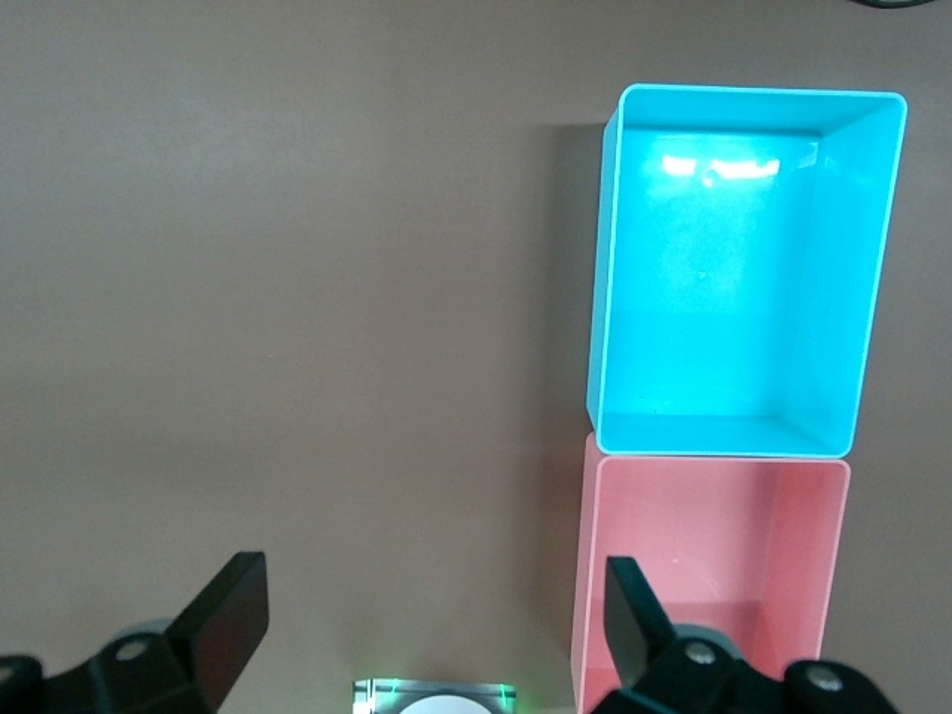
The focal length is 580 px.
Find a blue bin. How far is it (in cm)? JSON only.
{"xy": [745, 207], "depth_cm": 58.2}
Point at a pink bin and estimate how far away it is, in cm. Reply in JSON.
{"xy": [732, 539], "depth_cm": 65.3}
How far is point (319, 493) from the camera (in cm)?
63.8
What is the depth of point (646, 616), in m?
0.118
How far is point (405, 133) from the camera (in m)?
0.566
